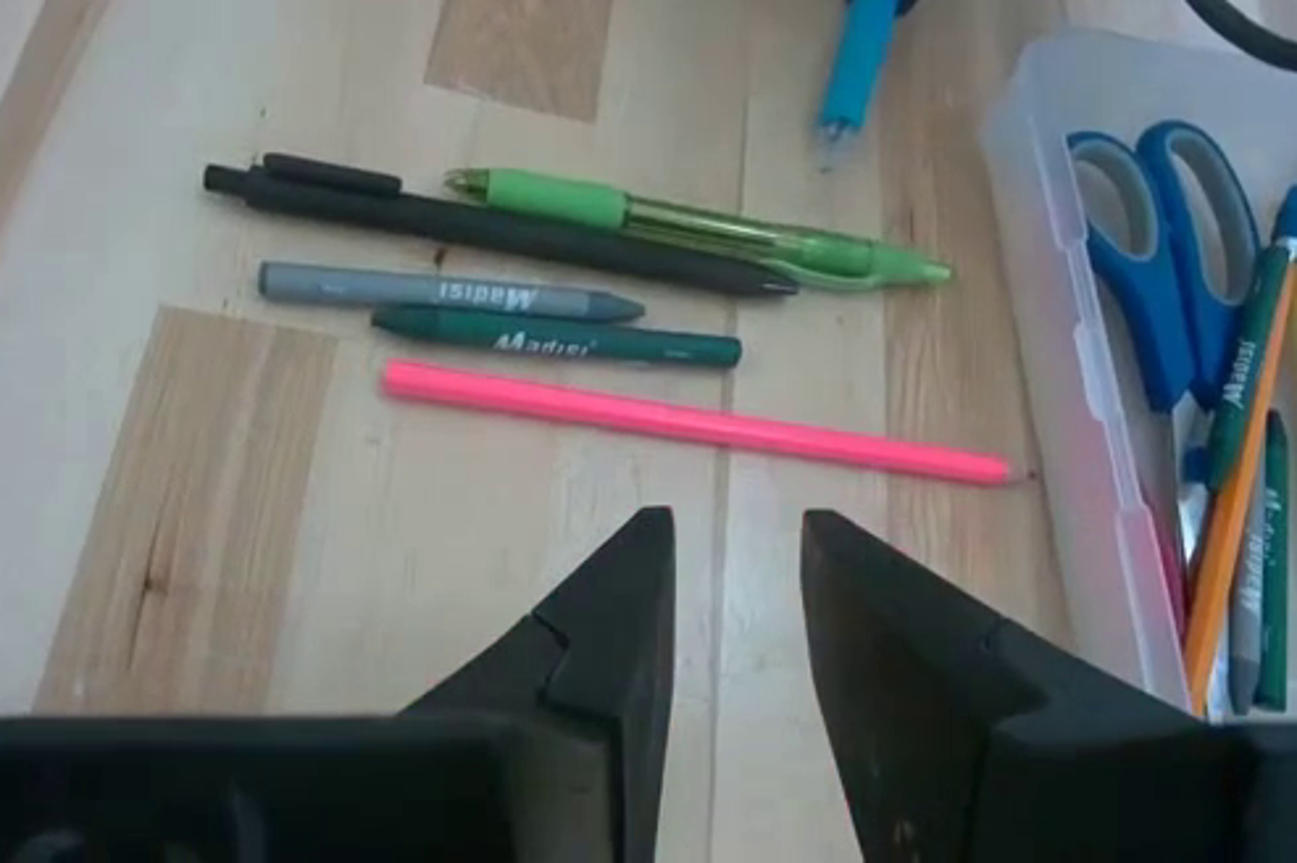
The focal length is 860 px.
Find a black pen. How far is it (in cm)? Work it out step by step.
Location: (290, 188)
Edges: (207, 171), (787, 276)
Apparent span = sqrt((787 - 207)^2 + (276 - 171)^2) = 589 px
Real span: about 14.4 cm
Distance from the camera = focal length * real span / apparent span = 860 * 14.4 / 589 = 21.0 cm
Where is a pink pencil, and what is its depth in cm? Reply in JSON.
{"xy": [419, 380], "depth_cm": 19.3}
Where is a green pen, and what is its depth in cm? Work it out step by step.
Location: (840, 261)
Edges: (445, 181), (932, 281)
Apparent span = sqrt((932 - 445)^2 + (281 - 181)^2) = 497 px
Real span: about 13.8 cm
Distance from the camera = focal length * real span / apparent span = 860 * 13.8 / 497 = 23.9 cm
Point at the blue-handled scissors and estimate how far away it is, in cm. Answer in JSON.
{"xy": [1177, 306], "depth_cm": 25.6}
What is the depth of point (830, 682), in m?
0.093
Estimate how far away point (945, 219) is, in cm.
26.1
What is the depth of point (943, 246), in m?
0.257
